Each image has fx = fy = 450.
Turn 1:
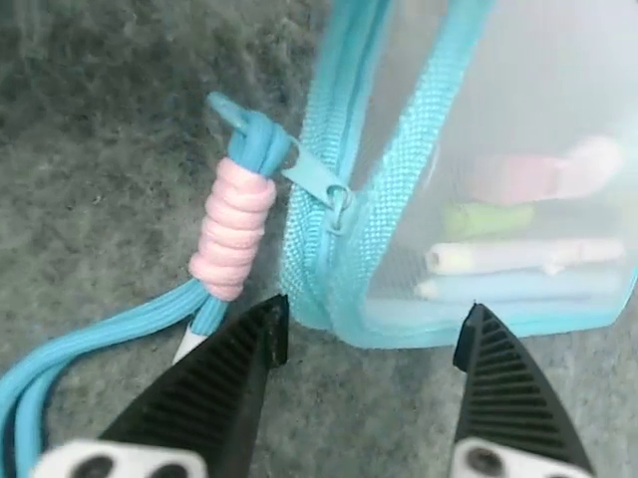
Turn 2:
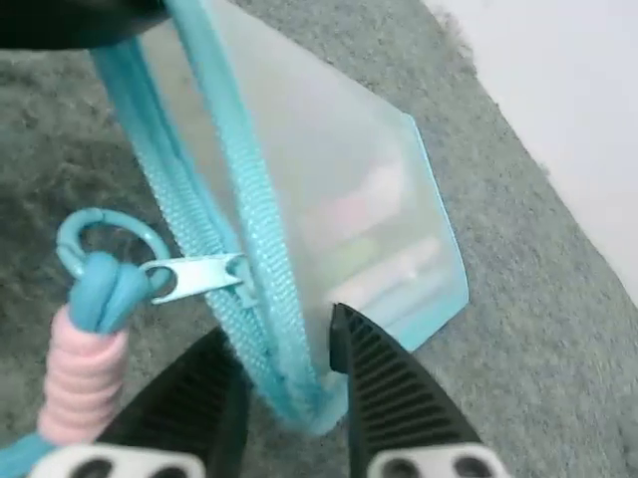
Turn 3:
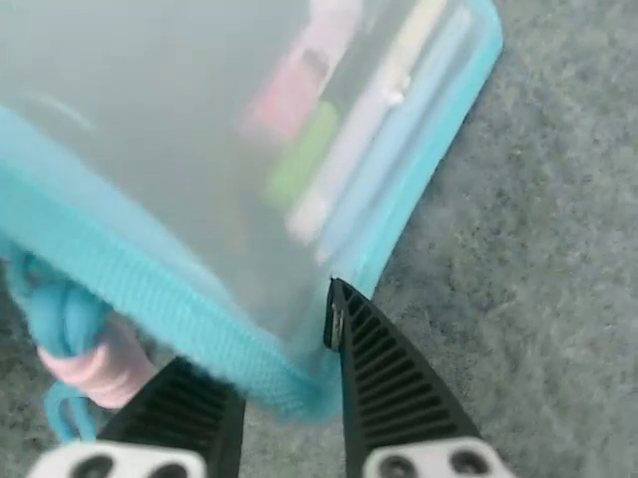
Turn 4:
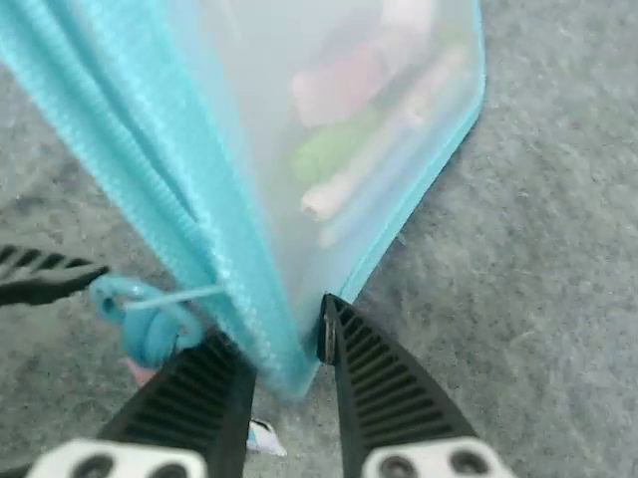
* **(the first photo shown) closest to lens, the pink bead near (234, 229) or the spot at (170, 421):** the spot at (170, 421)
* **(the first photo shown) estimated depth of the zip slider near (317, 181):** 11.1 cm
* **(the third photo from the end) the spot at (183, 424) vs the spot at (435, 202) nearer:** the spot at (183, 424)
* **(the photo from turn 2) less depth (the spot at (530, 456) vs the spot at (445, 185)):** the spot at (530, 456)
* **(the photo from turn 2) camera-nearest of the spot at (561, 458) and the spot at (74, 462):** the spot at (74, 462)
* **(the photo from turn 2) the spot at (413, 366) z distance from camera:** 10.0 cm
